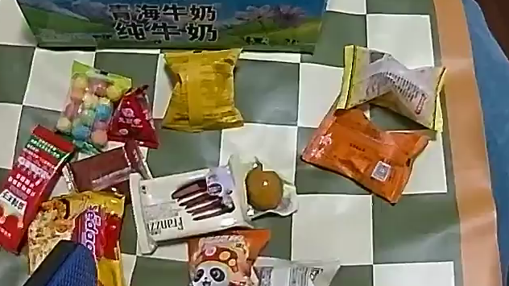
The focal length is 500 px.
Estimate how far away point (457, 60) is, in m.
0.561
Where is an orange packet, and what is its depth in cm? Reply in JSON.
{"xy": [361, 154], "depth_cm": 49.8}
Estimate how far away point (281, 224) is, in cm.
48.3
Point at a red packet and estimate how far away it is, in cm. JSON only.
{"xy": [22, 188], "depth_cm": 46.7}
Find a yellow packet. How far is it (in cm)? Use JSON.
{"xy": [203, 88], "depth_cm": 49.6}
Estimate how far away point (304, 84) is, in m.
0.550
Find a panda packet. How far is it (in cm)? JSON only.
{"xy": [221, 272], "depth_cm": 41.6}
